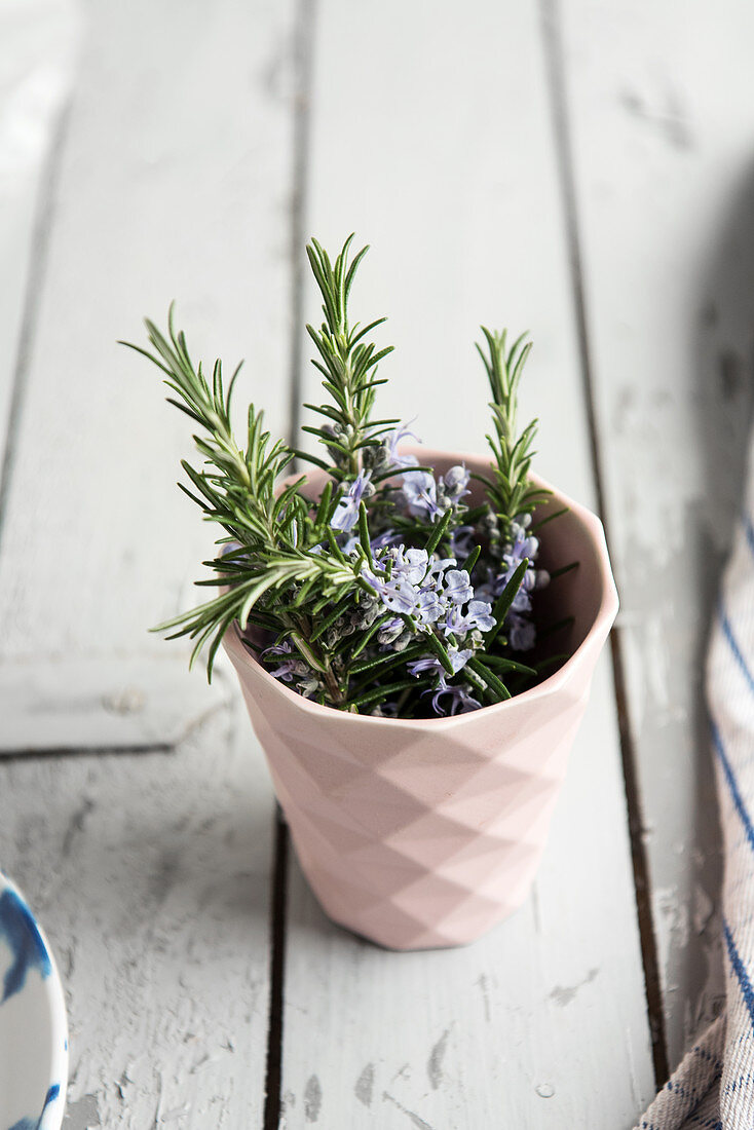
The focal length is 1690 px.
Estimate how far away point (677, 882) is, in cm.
44.2
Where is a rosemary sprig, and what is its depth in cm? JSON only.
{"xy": [344, 366], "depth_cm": 35.6}
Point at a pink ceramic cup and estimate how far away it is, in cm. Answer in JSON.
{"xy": [438, 775], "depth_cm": 35.8}
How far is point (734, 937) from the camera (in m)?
0.413
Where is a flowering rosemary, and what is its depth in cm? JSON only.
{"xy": [365, 532], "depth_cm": 34.5}
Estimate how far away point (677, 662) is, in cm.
48.8
